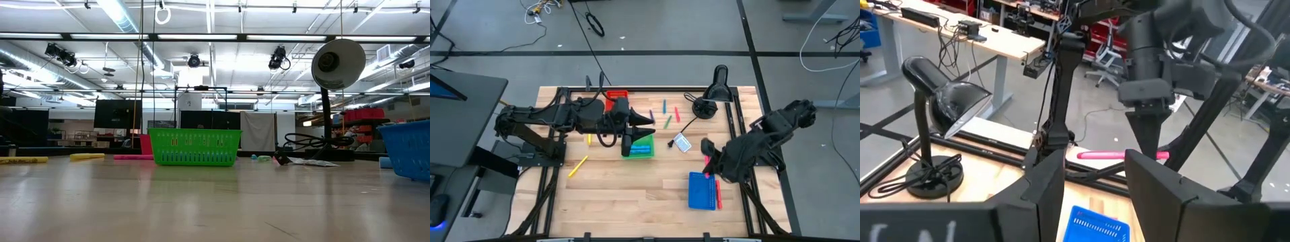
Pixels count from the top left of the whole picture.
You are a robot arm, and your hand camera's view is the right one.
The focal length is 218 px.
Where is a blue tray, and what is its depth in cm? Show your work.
Position in the image: (1098, 226)
Opposite edges: (1068, 223), (1126, 223)
Span in the image = 1126 - 1068 = 58 px
Actual span ≈ 14.8 cm
Distance = focal length * actual span / span in the image = 218 * 14.8 / 58 = 55.6 cm
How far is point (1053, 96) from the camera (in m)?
0.580
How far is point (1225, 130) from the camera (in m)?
3.893
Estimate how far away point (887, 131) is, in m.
1.755
